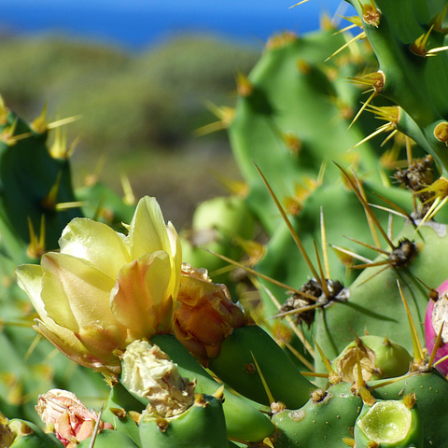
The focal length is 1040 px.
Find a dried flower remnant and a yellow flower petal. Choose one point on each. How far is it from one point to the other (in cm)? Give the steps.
Dried flower remnant: pixel (156, 380), depth ≈ 34.2 cm
Yellow flower petal: pixel (142, 292), depth ≈ 36.3 cm
Difference across the image ≈ 2.8 cm
Depth difference = 36.3 - 34.2 = 2.1 cm
Distance = √(difference across the image² + depth difference²) = √(2.8² + 2.1²) = 3.5 cm
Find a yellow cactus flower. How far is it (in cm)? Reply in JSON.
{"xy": [105, 287], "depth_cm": 36.2}
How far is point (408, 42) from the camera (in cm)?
42.4
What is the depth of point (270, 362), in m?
0.400
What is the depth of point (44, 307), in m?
0.366
